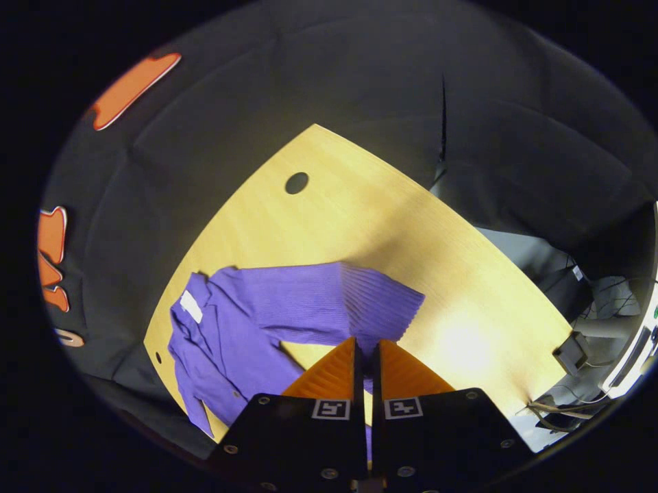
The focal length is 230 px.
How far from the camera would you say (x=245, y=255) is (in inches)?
16.46

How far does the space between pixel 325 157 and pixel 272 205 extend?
0.151 m

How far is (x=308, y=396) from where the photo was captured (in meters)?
0.072

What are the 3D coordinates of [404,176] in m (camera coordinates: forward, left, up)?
(0.324, -0.118, 0.130)

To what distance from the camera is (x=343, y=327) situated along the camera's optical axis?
0.956 feet

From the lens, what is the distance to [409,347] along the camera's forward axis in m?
0.244

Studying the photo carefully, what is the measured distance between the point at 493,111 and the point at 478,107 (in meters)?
0.042

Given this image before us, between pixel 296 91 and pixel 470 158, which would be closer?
pixel 296 91

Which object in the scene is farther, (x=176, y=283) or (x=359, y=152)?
(x=176, y=283)

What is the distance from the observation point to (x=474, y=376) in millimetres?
190

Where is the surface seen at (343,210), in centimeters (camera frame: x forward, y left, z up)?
(35.2, -2.3, 6.6)

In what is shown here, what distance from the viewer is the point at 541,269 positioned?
77.8 cm

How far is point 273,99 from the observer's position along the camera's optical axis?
1.048 feet

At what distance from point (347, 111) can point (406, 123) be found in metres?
0.187

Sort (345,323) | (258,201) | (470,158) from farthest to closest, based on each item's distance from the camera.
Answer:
(470,158) > (258,201) > (345,323)

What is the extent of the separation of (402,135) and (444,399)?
0.685 m

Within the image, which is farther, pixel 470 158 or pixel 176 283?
pixel 470 158

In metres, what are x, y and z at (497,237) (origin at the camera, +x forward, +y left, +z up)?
(0.952, -0.916, 0.063)

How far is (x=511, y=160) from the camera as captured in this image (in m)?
0.450

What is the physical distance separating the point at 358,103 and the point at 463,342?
22.23 inches

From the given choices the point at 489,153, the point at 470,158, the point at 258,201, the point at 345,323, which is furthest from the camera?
the point at 470,158

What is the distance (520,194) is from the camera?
21.99 inches

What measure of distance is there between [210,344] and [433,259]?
477 millimetres
